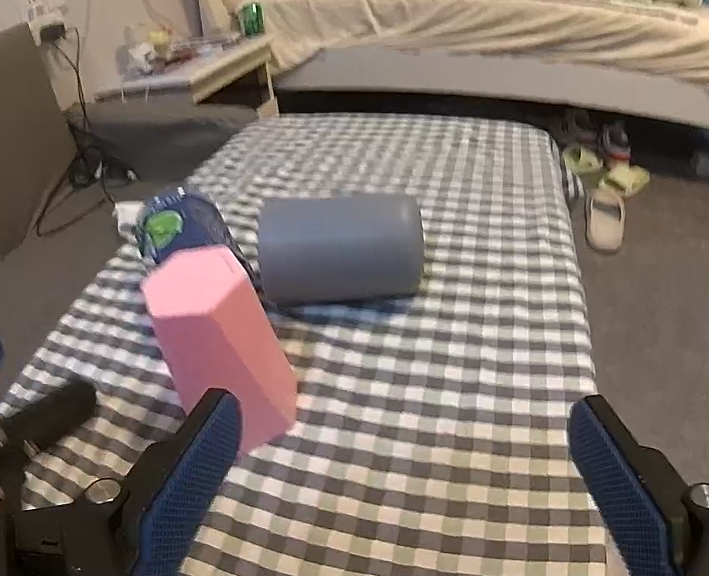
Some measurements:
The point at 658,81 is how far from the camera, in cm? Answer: 112.9 centimetres
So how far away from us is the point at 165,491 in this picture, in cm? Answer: 7.8 centimetres
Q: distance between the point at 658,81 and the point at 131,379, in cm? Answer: 153.6 centimetres
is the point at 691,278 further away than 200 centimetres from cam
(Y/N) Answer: N
